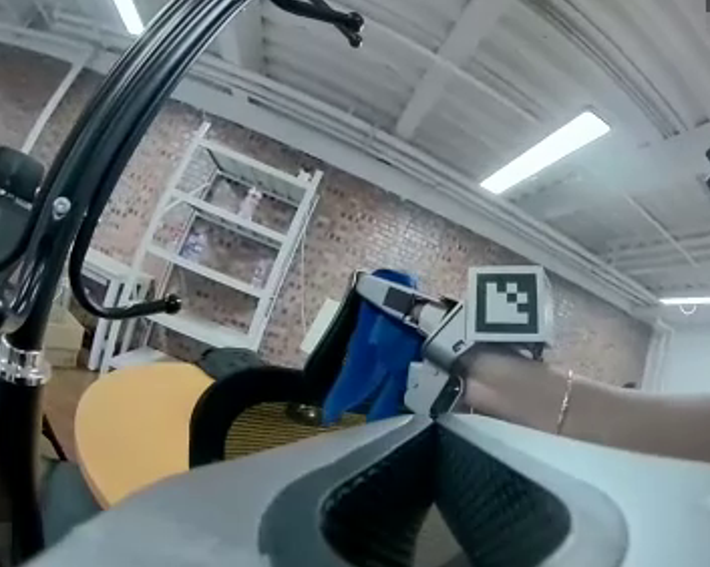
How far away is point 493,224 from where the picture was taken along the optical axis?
310.8 cm

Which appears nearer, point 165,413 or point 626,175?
point 165,413

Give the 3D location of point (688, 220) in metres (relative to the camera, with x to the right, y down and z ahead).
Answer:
(3.204, -0.573, 1.810)

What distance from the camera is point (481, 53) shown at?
63.35 inches

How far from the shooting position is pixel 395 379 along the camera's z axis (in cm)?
29.8

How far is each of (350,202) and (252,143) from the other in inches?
45.89

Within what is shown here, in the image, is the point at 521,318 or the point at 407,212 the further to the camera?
the point at 407,212

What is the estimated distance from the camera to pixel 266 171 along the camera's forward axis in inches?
88.35

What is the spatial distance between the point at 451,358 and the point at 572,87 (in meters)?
2.323

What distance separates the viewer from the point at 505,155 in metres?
2.468

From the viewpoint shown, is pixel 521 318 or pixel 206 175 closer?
pixel 521 318

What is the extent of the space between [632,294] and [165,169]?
18.846 ft

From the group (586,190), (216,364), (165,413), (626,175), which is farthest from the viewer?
(586,190)

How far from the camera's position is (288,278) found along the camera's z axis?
113.06 inches

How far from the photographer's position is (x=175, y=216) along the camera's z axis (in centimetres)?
269.1

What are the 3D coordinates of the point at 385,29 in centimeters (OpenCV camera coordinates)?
(10.9, -150.4, 145.5)

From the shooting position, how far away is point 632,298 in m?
3.180

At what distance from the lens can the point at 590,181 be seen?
211.7 centimetres

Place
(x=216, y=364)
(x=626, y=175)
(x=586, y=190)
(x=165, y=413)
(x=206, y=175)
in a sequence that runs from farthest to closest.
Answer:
(x=206, y=175)
(x=586, y=190)
(x=626, y=175)
(x=216, y=364)
(x=165, y=413)

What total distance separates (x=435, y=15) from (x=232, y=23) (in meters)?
1.509

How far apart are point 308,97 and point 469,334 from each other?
283.3cm

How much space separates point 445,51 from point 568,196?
6.112 ft

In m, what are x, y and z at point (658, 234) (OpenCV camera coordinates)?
(3.110, -0.469, 2.145)
